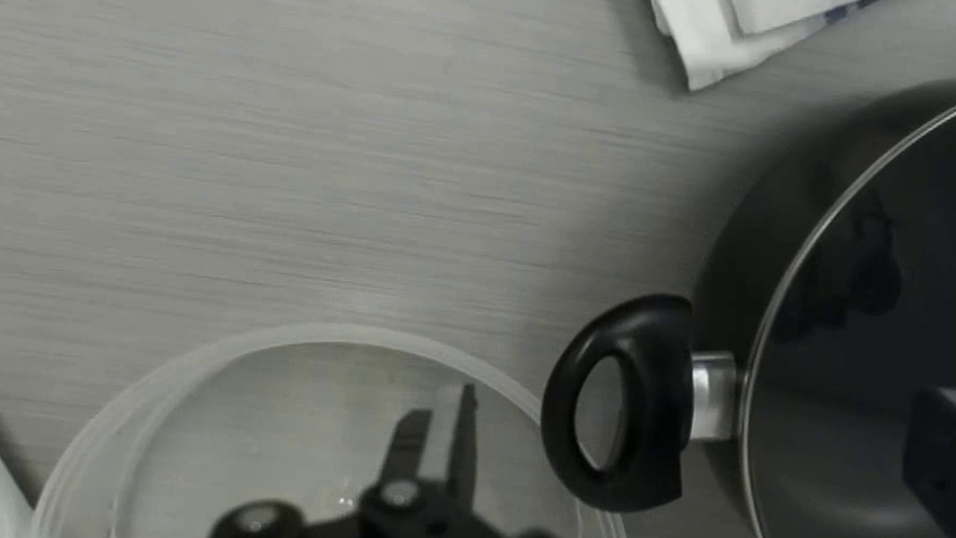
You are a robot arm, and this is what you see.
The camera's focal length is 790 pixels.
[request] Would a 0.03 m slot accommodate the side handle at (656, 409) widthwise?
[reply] No.
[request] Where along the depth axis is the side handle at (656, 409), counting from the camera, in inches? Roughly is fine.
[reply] 11 in.
